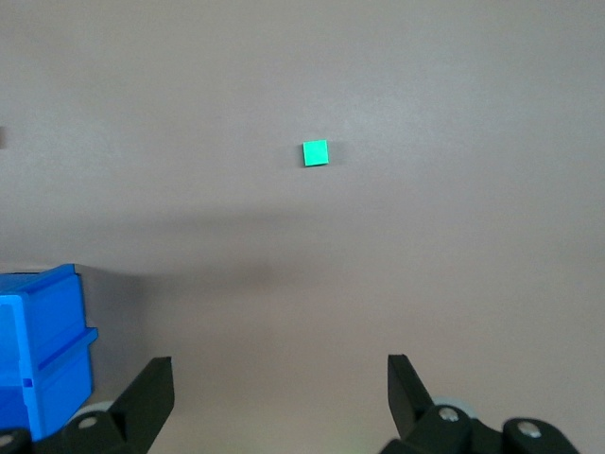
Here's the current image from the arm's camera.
**Question:** From the camera, how far is the spot at pixel (561, 392)? Use a full sentence.
**Answer:** In camera coordinates, the spot at pixel (561, 392) has a depth of 63.8 cm.

**Question:** What's the range from the camera to the green cube at (316, 152)? Use a full sentence.
**Answer:** From the viewpoint of this photo, the green cube at (316, 152) is 54.4 cm away.

**Question:** What is the depth value of the spot at pixel (314, 260)? Use a full sentence.
**Answer:** The spot at pixel (314, 260) is at a depth of 60.7 cm.

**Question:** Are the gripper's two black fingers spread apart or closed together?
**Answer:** The two fingers are spread wide apart.

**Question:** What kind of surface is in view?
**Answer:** A plain, smooth greyish surface

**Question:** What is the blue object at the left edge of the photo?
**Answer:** A plastic bin

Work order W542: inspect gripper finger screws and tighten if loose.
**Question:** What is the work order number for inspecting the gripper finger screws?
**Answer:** W542

